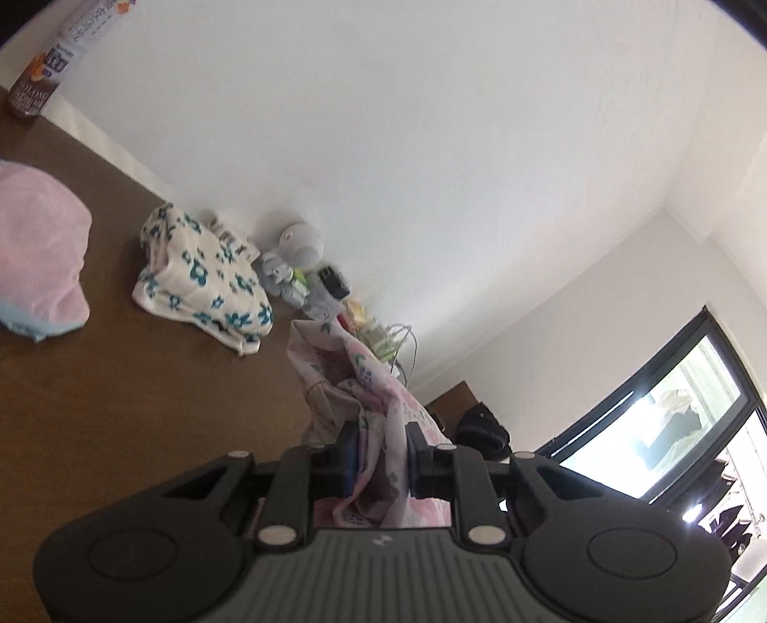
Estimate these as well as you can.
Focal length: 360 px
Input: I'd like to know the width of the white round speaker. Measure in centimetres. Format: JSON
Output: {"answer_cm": 8.3}
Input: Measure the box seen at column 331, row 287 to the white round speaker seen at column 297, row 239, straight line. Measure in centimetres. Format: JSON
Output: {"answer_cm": 17.3}
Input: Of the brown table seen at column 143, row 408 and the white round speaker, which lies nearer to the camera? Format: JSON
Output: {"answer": "brown table"}
